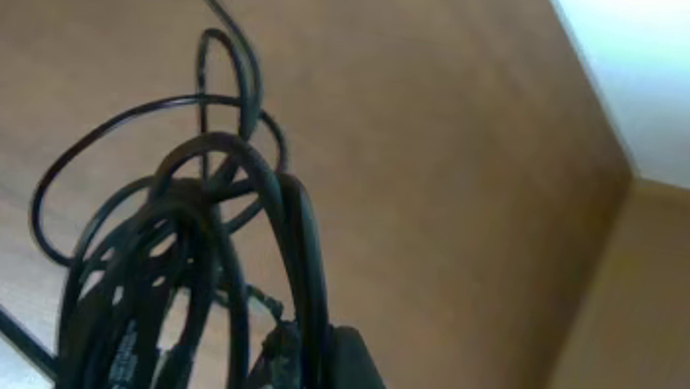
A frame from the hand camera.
What's the depth to the spot at (487, 176)?

0.636 m.

I'd like to know which is nearer the camera: the spot at (482, 362) or the spot at (610, 214).

The spot at (482, 362), by the look of it.

Which one is more distant from the lens: the spot at (336, 8) or the spot at (420, 370)?

It would be the spot at (420, 370).

Depth reading at the spot at (235, 6)?

The depth is 0.372 m.

Can you tell how far the spot at (444, 38) is from the camera?

About 0.527 m.

